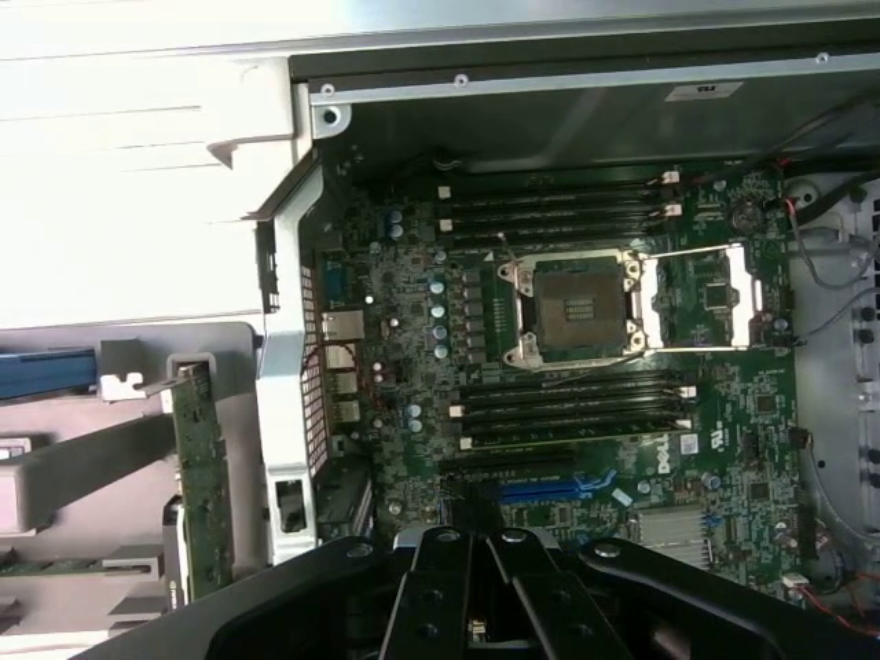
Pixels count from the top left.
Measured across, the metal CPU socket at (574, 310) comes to 5.7 centimetres.
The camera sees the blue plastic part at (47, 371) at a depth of 28.5 centimetres.
